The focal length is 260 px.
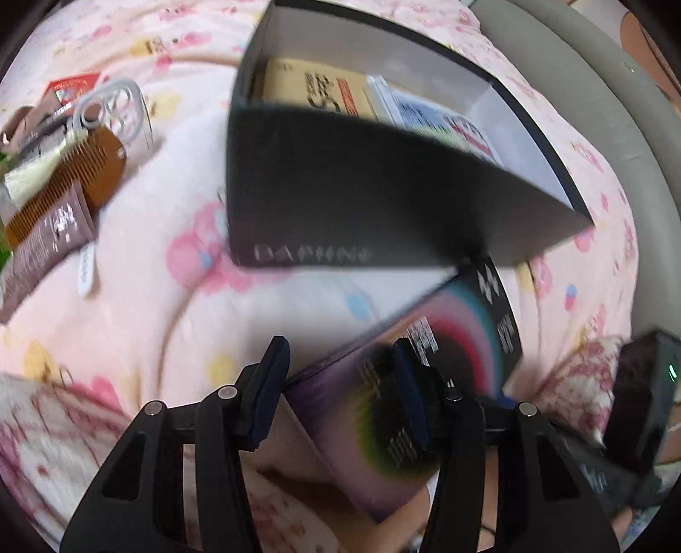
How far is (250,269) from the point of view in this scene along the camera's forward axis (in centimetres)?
16.4

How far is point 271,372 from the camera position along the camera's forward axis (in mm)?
90

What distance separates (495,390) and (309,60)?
0.36m

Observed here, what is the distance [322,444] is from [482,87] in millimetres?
423

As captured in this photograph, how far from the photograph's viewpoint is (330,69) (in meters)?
0.23

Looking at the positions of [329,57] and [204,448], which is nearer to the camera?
[204,448]

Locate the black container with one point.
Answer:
[362,204]

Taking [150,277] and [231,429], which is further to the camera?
[150,277]

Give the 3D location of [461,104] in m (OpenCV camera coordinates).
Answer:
(0.175, -0.249, 0.291)

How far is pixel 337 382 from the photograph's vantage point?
0.12 metres

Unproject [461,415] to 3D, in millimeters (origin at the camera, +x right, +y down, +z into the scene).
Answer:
(35, 40, 62)

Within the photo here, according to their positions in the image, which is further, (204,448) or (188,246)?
(188,246)

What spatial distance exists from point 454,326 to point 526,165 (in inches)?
8.70

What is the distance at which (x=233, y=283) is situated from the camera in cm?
15.8

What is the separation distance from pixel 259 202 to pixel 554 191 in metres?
0.28

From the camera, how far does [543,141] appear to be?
0.20 m

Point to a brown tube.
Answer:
(46,237)

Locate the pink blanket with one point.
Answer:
[170,319]

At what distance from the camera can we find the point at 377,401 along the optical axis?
0.12 meters

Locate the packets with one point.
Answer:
(315,88)

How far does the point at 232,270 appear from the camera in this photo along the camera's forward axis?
6.30 inches

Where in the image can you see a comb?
[85, 169]
